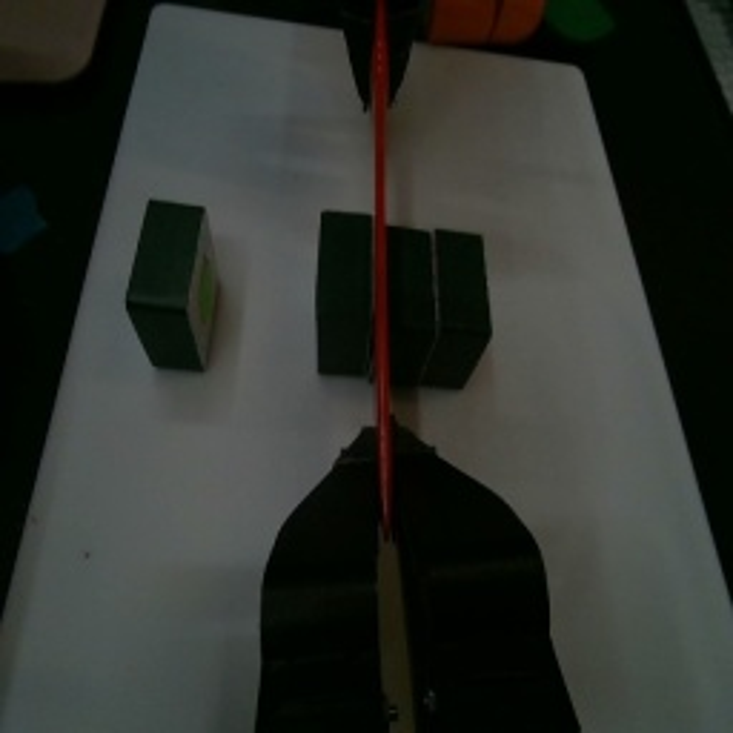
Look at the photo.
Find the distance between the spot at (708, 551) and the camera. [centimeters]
17.2 centimeters
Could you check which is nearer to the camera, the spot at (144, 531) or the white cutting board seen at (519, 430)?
the spot at (144, 531)
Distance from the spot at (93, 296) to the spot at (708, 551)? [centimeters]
25.7 centimeters
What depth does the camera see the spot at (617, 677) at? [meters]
0.152 meters
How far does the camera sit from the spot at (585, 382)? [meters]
0.194 meters
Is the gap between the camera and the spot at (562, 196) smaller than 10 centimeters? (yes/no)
no
